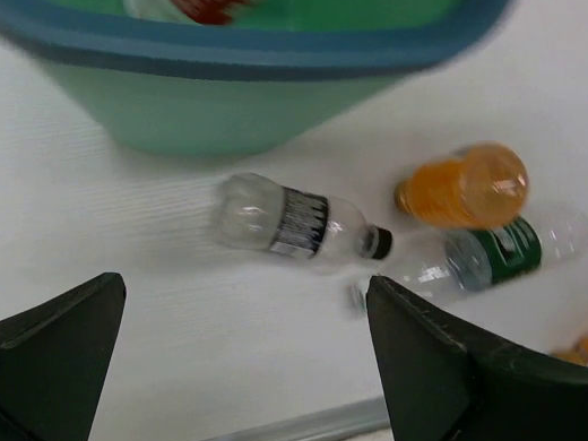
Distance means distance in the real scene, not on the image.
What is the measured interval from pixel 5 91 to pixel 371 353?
0.400 m

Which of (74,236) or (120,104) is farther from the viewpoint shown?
(74,236)

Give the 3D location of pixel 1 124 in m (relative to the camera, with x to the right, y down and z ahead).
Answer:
(-0.241, -0.079, 0.348)

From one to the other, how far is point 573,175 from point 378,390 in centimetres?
30.9

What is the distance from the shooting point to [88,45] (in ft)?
0.422

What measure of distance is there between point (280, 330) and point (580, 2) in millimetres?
465

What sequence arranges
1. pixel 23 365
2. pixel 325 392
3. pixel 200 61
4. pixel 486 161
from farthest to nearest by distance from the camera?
1. pixel 325 392
2. pixel 486 161
3. pixel 200 61
4. pixel 23 365

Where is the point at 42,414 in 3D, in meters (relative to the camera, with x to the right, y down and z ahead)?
(-0.056, 0.043, 0.092)

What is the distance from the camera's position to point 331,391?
0.420m

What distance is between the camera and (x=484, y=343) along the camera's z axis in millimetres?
89

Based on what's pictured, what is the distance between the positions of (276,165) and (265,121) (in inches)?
5.05

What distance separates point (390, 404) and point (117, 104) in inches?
7.48

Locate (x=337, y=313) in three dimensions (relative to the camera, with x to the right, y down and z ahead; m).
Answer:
(0.041, 0.089, 0.422)

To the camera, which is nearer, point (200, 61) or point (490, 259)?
point (200, 61)

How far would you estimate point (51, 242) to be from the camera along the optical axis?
0.357 meters

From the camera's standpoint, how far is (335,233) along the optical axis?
37.9cm

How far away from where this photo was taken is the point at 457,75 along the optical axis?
458 mm

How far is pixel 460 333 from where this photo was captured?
0.095 metres

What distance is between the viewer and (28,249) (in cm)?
35.2

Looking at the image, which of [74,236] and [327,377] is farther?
[327,377]

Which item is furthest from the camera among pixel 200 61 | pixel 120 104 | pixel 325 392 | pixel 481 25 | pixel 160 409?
pixel 325 392

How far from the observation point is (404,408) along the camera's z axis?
0.364 ft
